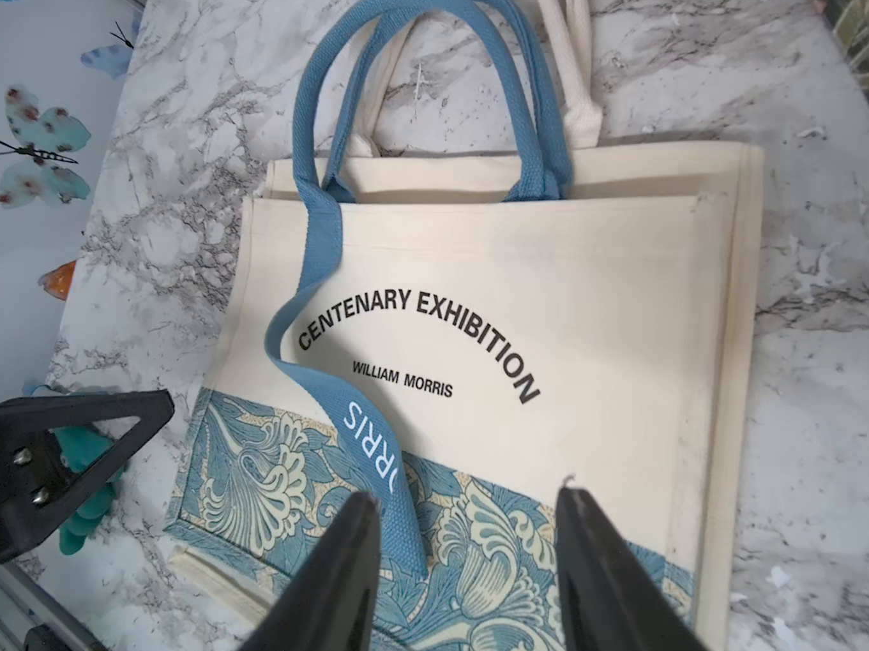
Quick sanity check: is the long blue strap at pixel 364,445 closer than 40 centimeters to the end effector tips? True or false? true
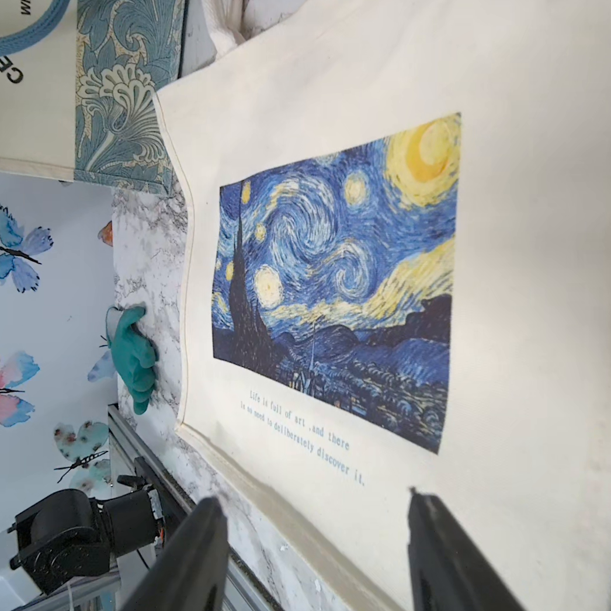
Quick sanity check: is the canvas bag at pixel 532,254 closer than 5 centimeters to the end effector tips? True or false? false
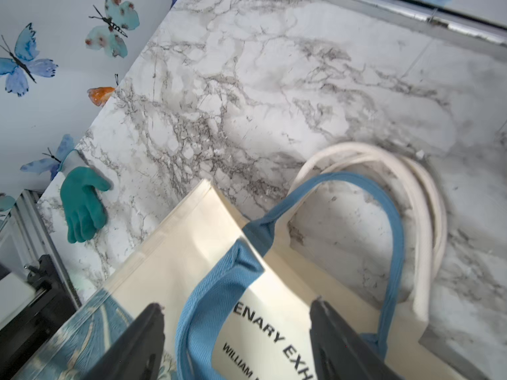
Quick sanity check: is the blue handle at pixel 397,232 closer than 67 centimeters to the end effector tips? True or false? true
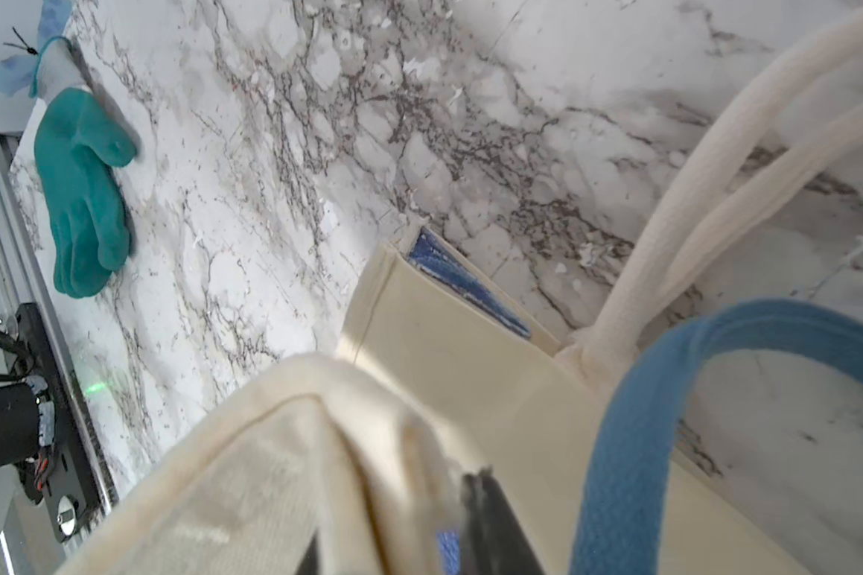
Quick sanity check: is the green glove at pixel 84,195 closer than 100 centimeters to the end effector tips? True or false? true
